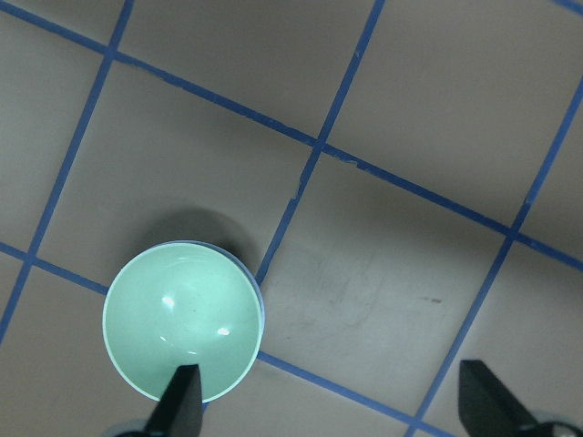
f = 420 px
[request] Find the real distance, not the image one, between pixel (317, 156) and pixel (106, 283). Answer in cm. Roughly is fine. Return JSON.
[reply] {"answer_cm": 27}
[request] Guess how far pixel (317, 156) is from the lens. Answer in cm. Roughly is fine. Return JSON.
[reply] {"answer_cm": 46}
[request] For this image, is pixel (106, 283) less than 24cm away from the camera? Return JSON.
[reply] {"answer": false}
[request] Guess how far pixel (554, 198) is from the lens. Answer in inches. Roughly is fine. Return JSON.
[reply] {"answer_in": 19}
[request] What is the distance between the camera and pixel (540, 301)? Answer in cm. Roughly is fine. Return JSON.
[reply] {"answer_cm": 47}
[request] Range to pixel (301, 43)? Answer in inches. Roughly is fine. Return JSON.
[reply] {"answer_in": 18}
